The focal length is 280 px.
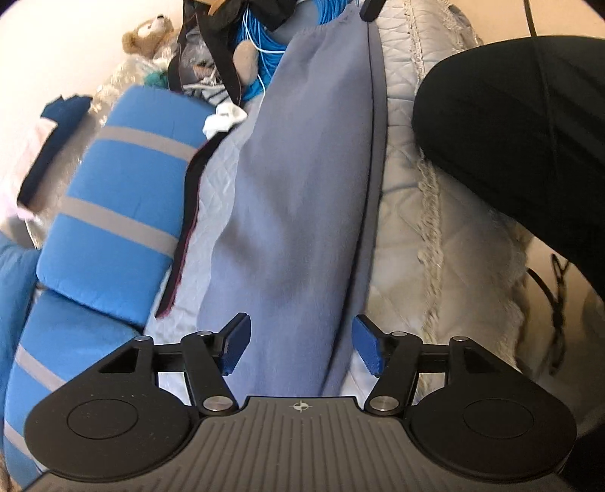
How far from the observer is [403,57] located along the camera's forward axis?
0.839 feet

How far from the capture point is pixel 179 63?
0.58 m

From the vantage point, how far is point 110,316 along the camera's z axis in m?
0.50

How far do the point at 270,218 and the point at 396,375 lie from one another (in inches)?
7.23

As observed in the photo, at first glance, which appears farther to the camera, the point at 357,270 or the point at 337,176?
the point at 337,176

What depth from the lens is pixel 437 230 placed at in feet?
0.55

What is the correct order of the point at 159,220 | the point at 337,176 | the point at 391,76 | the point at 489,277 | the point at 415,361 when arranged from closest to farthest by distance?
1. the point at 415,361
2. the point at 489,277
3. the point at 337,176
4. the point at 391,76
5. the point at 159,220

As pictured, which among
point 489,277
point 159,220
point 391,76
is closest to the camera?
point 489,277

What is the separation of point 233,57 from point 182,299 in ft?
1.94

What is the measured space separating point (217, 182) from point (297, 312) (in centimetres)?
40.6

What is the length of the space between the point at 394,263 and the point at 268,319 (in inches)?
3.54

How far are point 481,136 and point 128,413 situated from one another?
220 millimetres

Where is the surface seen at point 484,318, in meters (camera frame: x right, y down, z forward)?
(0.113, 0.039, 0.142)

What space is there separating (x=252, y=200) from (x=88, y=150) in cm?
59.0

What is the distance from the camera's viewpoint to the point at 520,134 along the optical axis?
4.63 inches

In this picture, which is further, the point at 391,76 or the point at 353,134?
the point at 391,76

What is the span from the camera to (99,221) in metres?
0.49

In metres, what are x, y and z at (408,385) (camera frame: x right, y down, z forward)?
(0.030, 0.035, 0.066)

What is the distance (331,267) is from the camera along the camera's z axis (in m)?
0.17

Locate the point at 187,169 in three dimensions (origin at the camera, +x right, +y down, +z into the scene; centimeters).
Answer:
(-24.8, -19.0, 56.8)

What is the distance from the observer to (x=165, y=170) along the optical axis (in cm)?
57.1

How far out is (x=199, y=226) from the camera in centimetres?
51.0

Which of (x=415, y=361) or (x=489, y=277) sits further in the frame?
(x=489, y=277)
